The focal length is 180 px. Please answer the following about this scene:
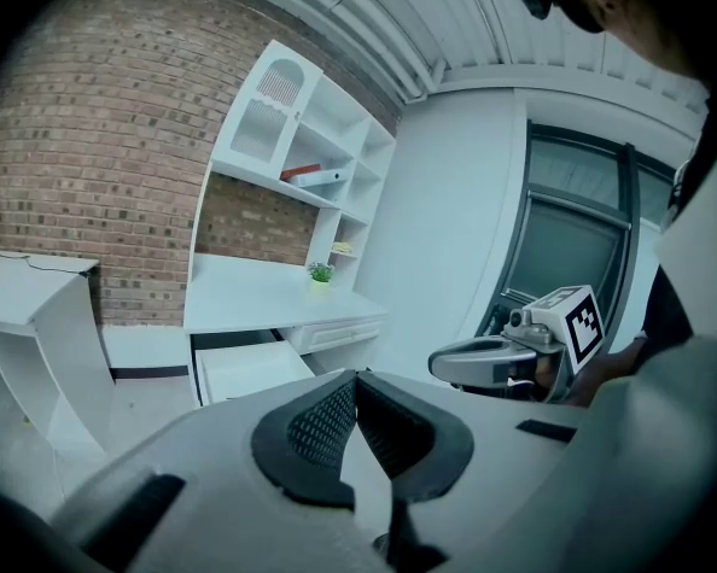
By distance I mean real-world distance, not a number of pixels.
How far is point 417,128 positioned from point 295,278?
5.437 feet

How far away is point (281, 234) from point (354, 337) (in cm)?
79.7

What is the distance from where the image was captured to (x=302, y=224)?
1198 millimetres

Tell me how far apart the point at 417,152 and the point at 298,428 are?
5.841 feet

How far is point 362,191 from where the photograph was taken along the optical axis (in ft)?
4.05

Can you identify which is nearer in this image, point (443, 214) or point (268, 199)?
point (268, 199)

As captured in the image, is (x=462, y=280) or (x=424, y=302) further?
(x=424, y=302)

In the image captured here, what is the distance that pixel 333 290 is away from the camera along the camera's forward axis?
1.19 meters

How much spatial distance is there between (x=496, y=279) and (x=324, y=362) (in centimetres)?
144.5

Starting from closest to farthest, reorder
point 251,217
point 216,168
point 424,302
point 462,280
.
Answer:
point 216,168
point 251,217
point 462,280
point 424,302

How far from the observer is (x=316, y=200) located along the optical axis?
94.5 centimetres

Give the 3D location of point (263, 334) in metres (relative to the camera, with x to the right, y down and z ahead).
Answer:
(-0.454, 0.236, 0.805)

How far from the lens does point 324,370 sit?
148.9cm

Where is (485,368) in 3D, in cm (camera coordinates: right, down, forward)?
(11.8, 7.7, 14.3)

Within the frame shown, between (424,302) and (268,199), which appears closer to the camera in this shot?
(268,199)

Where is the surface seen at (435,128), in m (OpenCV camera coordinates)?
(0.655, -1.324, 1.172)

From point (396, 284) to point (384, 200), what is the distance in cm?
73.1

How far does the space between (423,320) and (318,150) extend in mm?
1321

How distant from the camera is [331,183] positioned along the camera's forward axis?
1043 millimetres

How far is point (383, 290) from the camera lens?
1466 millimetres

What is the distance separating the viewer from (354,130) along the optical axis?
95.1cm

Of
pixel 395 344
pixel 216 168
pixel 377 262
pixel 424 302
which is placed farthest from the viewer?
pixel 377 262

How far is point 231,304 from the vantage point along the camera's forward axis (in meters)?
0.58
